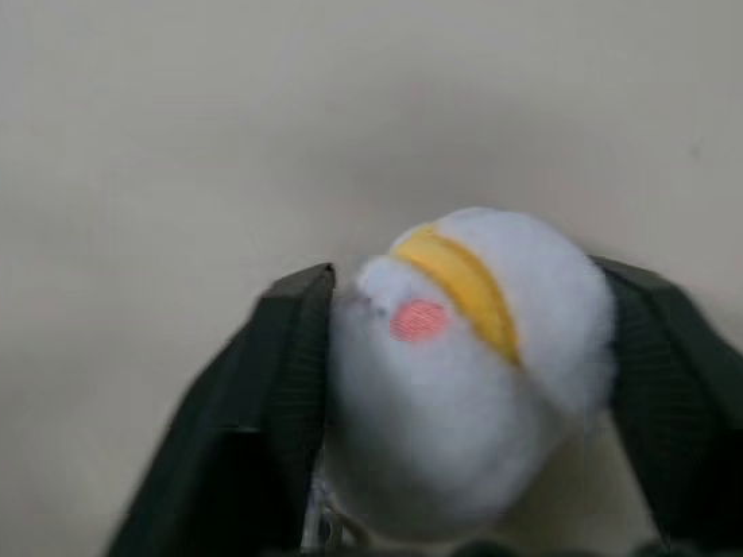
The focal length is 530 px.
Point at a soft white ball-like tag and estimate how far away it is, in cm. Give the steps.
Location: (472, 362)
Opposite edges: (331, 374), (614, 374)
Size in pixels = 614 - 331 = 283 px
Real size ≈ 4.3 cm
Depth = focal length * real size / size in pixels = 530 * 4.3 / 283 = 8.1 cm
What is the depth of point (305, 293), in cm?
7.9
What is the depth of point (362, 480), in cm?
7.8
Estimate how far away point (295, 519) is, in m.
0.065
